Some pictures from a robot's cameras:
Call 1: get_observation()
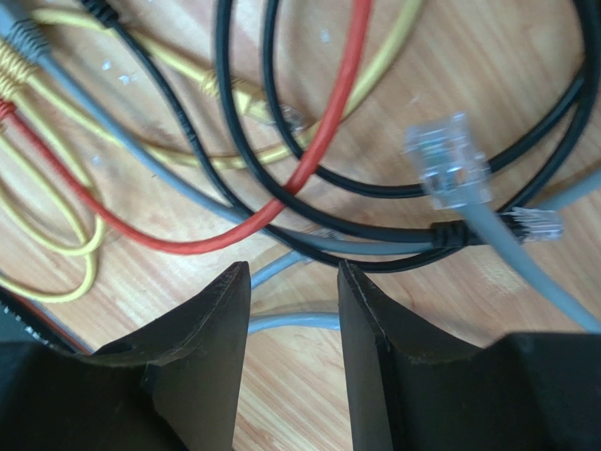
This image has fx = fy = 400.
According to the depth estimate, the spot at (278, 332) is 24.8 cm from the camera.
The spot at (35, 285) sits 29.8 cm from the camera.
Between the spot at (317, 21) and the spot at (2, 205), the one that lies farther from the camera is the spot at (2, 205).
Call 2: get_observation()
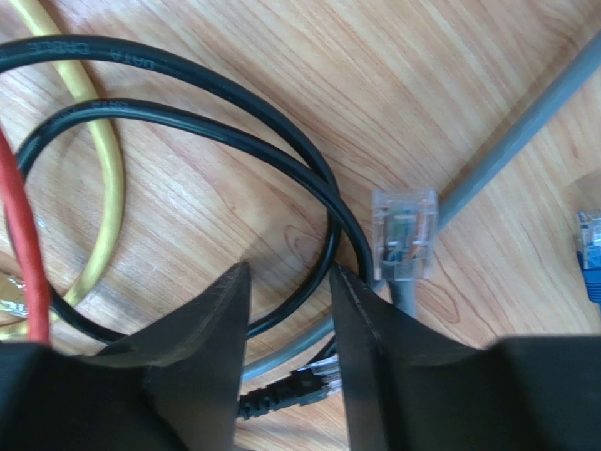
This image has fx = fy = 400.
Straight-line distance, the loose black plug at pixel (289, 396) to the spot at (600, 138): 14.9 cm.
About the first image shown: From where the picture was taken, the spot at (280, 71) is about 16.4 cm away.
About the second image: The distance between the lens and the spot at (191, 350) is 7.0 cm.
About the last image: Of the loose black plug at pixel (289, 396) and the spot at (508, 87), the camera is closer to the spot at (508, 87).
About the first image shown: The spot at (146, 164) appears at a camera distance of 19.7 cm.
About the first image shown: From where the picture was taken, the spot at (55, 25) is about 18.2 cm away.
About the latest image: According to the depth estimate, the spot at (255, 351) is 17.9 cm from the camera.
